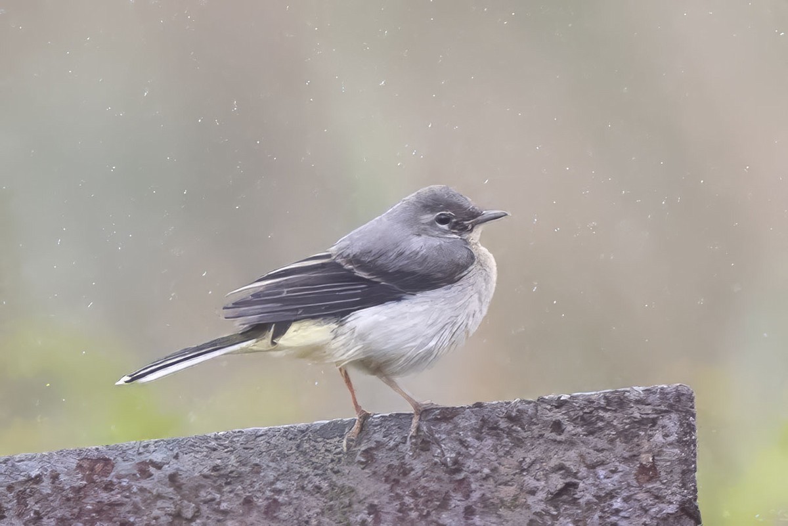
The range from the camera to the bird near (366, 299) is 53.6 centimeters.
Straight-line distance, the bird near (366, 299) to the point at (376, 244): 3.3 centimeters.
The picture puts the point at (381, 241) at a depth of 56.4 centimeters.
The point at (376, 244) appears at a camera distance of 56.2 centimeters.
